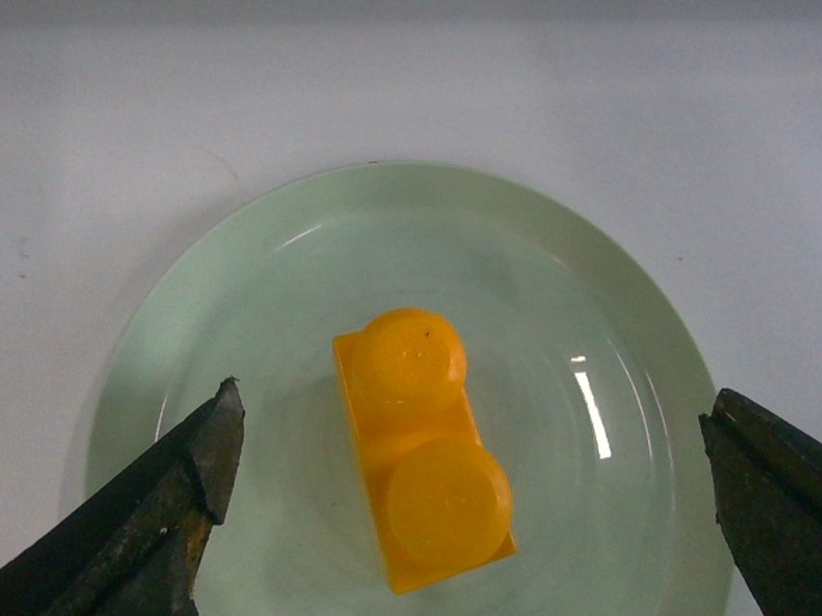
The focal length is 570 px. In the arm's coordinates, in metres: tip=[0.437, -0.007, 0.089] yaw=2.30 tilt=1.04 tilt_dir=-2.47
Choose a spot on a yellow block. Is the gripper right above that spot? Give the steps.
Yellow block: at (424, 453)
Spot straight below the gripper: (453, 450)
Offset right in the image ≈ -0.006 m
Offset up in the image ≈ 0.000 m
Image right, in the arm's axes = (cos(yaw), sin(yaw)) = (cos(2.30), sin(2.30)) = (-0.666, 0.746)
Image up, in the arm's axes = (-sin(yaw), cos(yaw)) = (-0.746, -0.666)
Move = offset right · image right + offset up · image up = -0.006 · (-0.666, 0.746) + 0.000 · (-0.746, -0.666) = (0.004, -0.004) m
Goal = tip + move = (0.437, -0.007) + (0.004, -0.004) = (0.441, -0.011) m
Length of the move = √(0.004² + (-0.004)²) = 0.006 m
Lined up (within 0.02 m)? 0.006 < 0.02, so yes
